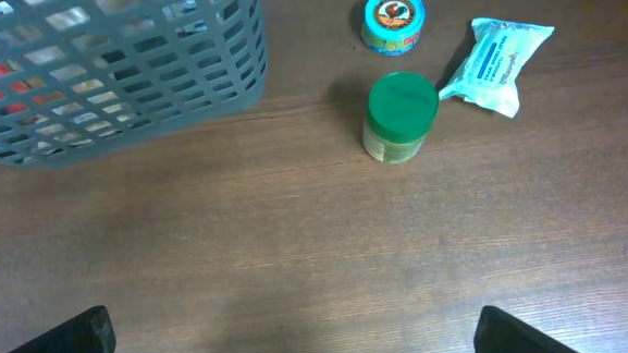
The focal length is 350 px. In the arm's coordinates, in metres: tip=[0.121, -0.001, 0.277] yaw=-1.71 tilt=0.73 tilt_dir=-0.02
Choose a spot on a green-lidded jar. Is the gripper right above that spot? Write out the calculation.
Green-lidded jar: at (404, 99)
Where the gripper would land: (326, 307)
Gap right in the picture ~ 0.079 m
Gap up in the picture ~ 0.191 m
Picture right, in the arm's axes = (cos(yaw), sin(yaw)) = (cos(-1.71), sin(-1.71)) = (-0.139, -0.990)
Picture up, in the arm's axes = (-sin(yaw), cos(yaw)) = (0.990, -0.139)
Move = gap right * picture right + gap up * picture up = 0.079 * (-0.139, -0.990) + 0.191 * (0.990, -0.139) = (0.178, -0.105) m
New position = tip + move = (0.121, -0.001) + (0.178, -0.105) = (0.299, -0.106) m
Length of the move = sqrt(0.178**2 + (-0.105)**2) = 0.207 m
Lined up (within 0.02 m)? 0.207 >= 0.02, so no
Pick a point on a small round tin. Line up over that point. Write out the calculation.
Small round tin: at (394, 16)
Where the gripper would land: (326, 307)
Gap right in the picture ~ 0.089 m
Gap up in the picture ~ 0.337 m
Picture right, in the arm's axes = (cos(yaw), sin(yaw)) = (cos(-1.71), sin(-1.71)) = (-0.139, -0.990)
Picture up, in the arm's axes = (-sin(yaw), cos(yaw)) = (0.990, -0.139)
Move = gap right * picture right + gap up * picture up = 0.089 * (-0.139, -0.990) + 0.337 * (0.990, -0.139) = (0.321, -0.135) m
New position = tip + move = (0.121, -0.001) + (0.321, -0.135) = (0.442, -0.136) m
Length of the move = sqrt(0.321**2 + (-0.135)**2) = 0.348 m
Lined up before the move (within 0.02 m)? 0.348 >= 0.02, so no
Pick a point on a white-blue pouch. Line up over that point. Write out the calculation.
White-blue pouch: at (508, 39)
Where the gripper would land: (326, 307)
Gap right in the picture ~ 0.212 m
Gap up in the picture ~ 0.291 m
Picture right, in the arm's axes = (cos(yaw), sin(yaw)) = (cos(-1.71), sin(-1.71)) = (-0.139, -0.990)
Picture up, in the arm's axes = (-sin(yaw), cos(yaw)) = (0.990, -0.139)
Move = gap right * picture right + gap up * picture up = 0.212 * (-0.139, -0.990) + 0.291 * (0.990, -0.139) = (0.259, -0.250) m
New position = tip + move = (0.121, -0.001) + (0.259, -0.250) = (0.380, -0.251) m
Length of the move = sqrt(0.259**2 + (-0.250)**2) = 0.360 m
Lined up before the move (within 0.02 m)? 0.360 >= 0.02, so no
